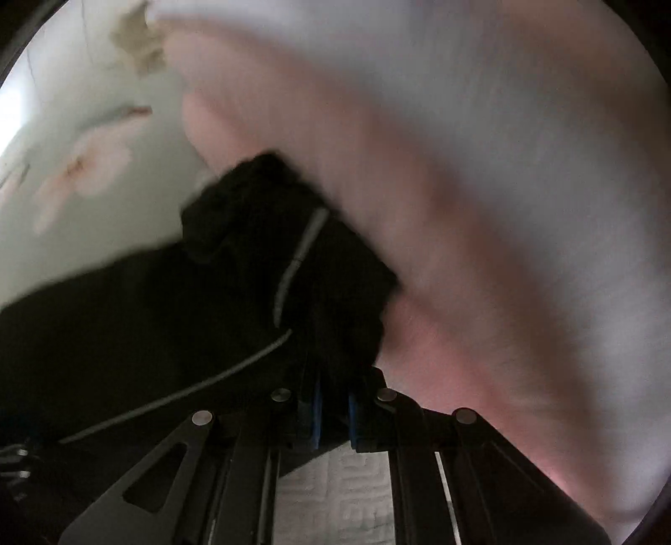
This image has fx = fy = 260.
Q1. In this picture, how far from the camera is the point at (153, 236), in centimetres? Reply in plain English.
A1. The point at (153, 236) is at a depth of 17.7 cm.

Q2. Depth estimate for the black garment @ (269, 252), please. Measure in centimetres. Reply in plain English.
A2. From the viewpoint of this photo, the black garment @ (269, 252) is 11.1 cm away.

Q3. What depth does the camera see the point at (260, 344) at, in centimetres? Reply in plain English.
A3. The camera sees the point at (260, 344) at a depth of 11.6 cm.

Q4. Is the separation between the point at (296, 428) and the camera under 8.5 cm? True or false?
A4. True

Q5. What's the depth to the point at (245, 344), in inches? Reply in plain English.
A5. Along the camera's viewing axis, the point at (245, 344) is 4.5 in out.

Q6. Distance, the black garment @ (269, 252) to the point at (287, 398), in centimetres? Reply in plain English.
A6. Taking depth into account, the black garment @ (269, 252) and the point at (287, 398) are 6.5 cm apart.

